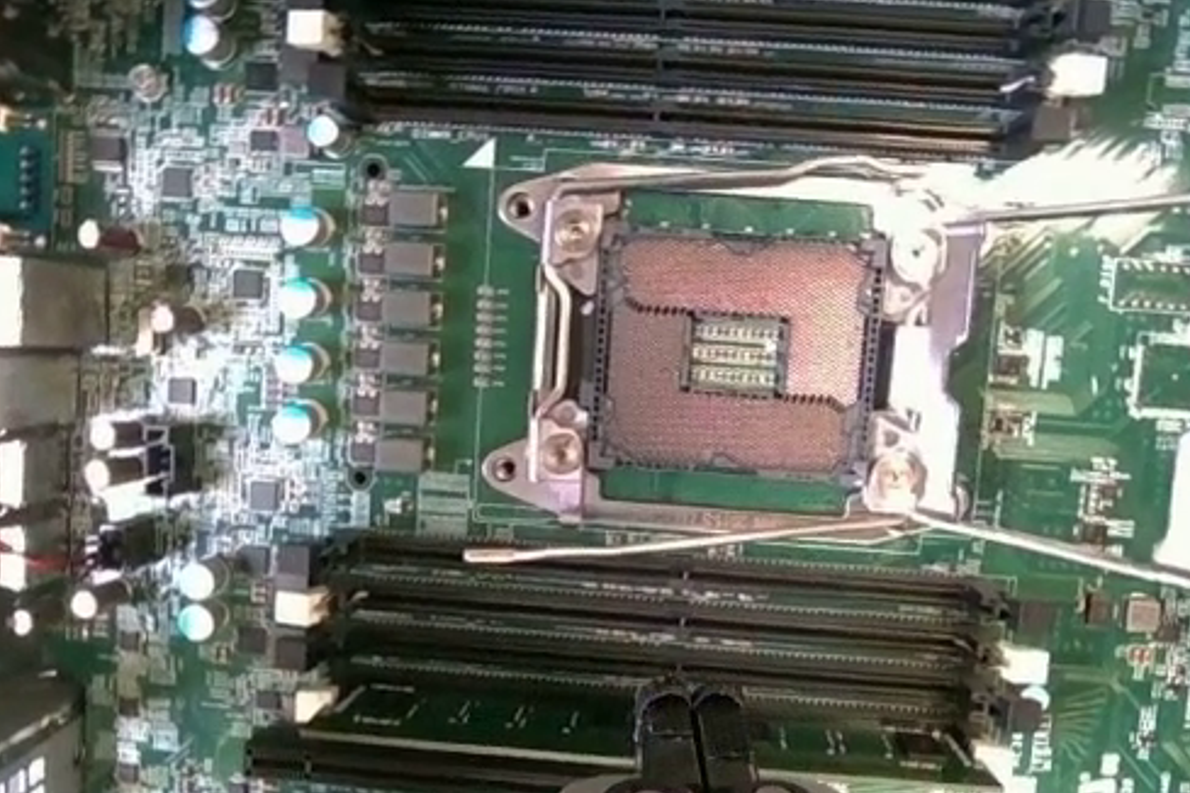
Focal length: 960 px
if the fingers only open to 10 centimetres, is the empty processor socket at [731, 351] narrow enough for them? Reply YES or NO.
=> YES
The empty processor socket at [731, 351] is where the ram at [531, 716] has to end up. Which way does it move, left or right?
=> right
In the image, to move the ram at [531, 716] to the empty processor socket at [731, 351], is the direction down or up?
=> up
